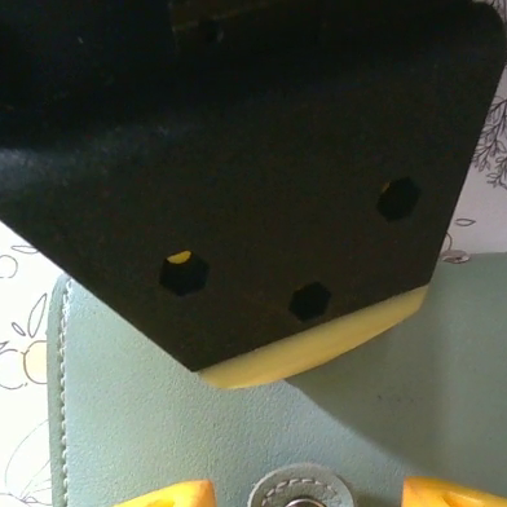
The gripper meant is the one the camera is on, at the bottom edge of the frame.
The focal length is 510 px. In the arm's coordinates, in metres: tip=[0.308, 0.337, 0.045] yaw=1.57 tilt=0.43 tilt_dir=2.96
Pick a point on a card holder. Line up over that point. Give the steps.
Card holder: pixel (442, 389)
Where the gripper would land: (306, 485)
Gap right in the image ≈ 0.031 m
Gap up in the image ≈ 0.017 m
Image right, in the arm's axes = (cos(yaw), sin(yaw)) = (cos(1.57), sin(1.57)) = (0.001, 1.000)
Image up, in the arm's axes = (-sin(yaw), cos(yaw)) = (-1.000, 0.001)
Move = gap right × image right + gap up × image up = 0.031 × (0.001, 1.000) + 0.017 × (-1.000, 0.001) = (-0.017, 0.031) m
Goal = tip + move = (0.308, 0.337) + (-0.017, 0.031) = (0.291, 0.368) m
Distance to move = √((-0.017)² + 0.031²) = 0.035 m
Already lined up (within 0.02 m)? 0.035 ≥ 0.02, so no
